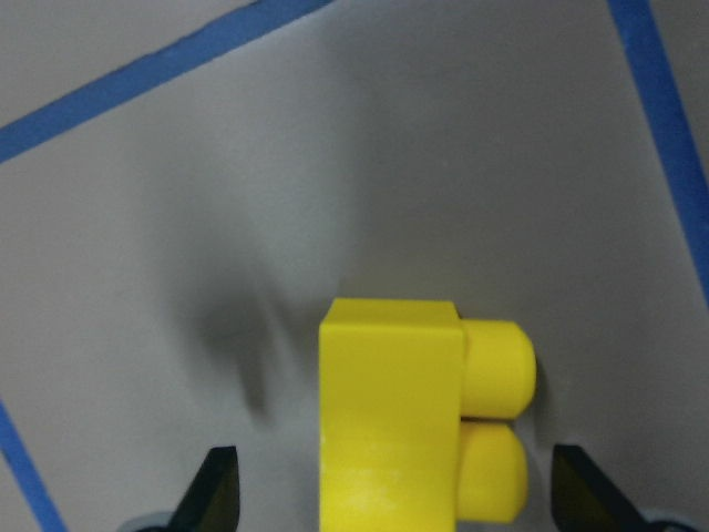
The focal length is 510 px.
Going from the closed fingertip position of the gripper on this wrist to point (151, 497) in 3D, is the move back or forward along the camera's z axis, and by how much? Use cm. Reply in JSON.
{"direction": "forward", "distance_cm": 2.1}

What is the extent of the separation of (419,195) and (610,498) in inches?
3.63

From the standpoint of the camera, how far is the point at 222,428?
0.17 metres

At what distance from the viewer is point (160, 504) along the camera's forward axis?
0.18m

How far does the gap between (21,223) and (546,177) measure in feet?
0.55

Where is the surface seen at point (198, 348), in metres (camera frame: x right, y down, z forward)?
(-0.052, 0.027, 0.169)

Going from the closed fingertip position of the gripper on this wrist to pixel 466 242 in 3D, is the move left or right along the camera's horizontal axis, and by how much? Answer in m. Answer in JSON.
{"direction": "right", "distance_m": 0.021}

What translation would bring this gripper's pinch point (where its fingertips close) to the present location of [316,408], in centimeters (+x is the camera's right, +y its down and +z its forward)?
(-2.6, -1.1, 0.9)

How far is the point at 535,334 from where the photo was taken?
0.16 metres

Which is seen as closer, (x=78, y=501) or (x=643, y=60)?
(x=643, y=60)

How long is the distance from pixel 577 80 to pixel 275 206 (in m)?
0.10

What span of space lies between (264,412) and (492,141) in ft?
0.37

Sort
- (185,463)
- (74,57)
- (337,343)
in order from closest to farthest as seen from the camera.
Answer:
1. (337,343)
2. (74,57)
3. (185,463)

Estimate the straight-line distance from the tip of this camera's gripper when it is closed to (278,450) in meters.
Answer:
0.04

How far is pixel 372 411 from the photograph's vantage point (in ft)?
0.44

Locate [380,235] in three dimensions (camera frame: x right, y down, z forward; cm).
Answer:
(0.7, -1.0, 15.8)

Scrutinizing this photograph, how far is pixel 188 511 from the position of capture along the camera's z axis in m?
0.11

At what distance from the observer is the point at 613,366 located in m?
0.16

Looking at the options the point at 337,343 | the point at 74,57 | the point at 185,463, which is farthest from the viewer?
the point at 185,463

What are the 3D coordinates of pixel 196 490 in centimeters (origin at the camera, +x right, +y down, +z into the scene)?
(-3.8, 5.2, 12.1)

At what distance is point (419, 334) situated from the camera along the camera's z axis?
0.13 metres

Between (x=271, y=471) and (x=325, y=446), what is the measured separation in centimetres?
4.8

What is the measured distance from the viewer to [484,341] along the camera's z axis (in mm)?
138

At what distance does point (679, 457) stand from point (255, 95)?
0.17 m

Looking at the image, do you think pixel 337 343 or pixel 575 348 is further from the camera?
pixel 575 348

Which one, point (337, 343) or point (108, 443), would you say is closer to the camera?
point (337, 343)

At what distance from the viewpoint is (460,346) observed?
0.429ft
